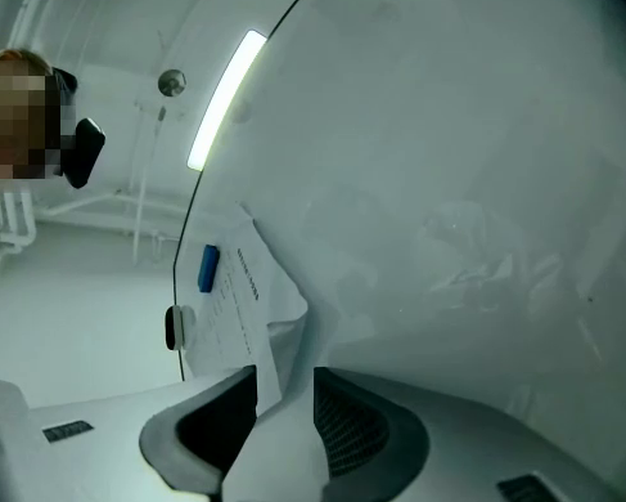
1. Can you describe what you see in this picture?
A wide-angle view shows my dark gripper fingers in front of a smooth pale surface, with a creased printed sheet and a small blue object beside it, and a room with pipes and a bright light beyond.
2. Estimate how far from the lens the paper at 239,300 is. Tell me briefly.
Depth: 204 millimeters.
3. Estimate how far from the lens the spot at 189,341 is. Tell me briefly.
About 352 millimeters from the camera.
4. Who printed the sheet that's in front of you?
I can't tell from the photo.
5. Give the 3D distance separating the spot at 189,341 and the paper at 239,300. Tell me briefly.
Around 286 millimeters.
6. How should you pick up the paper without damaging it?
Pinch a raised edge gently and lift slowly.
